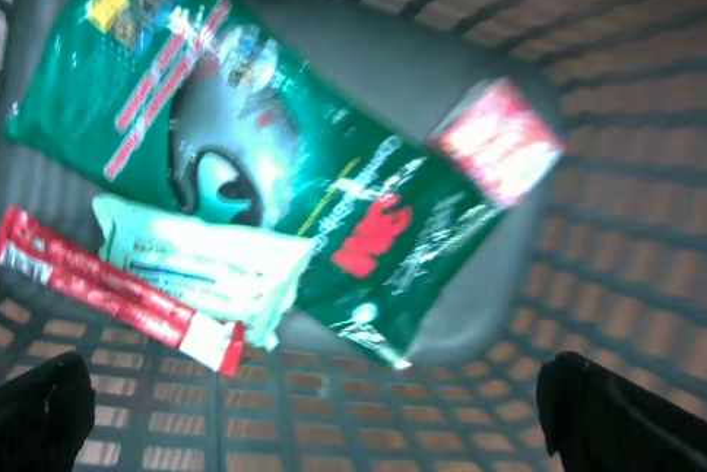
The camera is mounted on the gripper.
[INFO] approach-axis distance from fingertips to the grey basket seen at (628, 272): 0.16 m
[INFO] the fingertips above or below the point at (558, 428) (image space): above
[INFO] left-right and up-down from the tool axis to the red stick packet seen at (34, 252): left by 0.16 m / down by 0.06 m
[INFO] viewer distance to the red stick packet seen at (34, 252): 0.26 m
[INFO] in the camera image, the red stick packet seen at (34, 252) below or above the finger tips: above
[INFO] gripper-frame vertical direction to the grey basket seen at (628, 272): down
